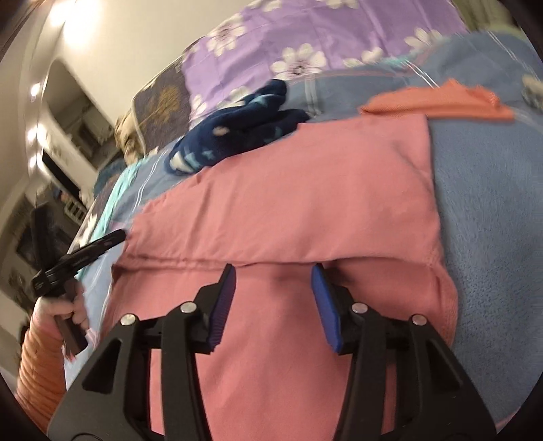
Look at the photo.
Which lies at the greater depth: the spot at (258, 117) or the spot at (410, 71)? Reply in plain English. My answer is the spot at (410, 71).
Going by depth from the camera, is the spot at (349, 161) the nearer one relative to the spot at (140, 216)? yes
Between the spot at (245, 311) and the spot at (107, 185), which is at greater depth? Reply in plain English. That's the spot at (107, 185).
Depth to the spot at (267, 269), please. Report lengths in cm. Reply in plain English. Looks like 14.8 cm.
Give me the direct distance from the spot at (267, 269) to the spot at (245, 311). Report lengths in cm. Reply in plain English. Just about 3.5 cm.
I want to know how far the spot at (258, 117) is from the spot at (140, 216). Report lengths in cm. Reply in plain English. Close to 27.9 cm.
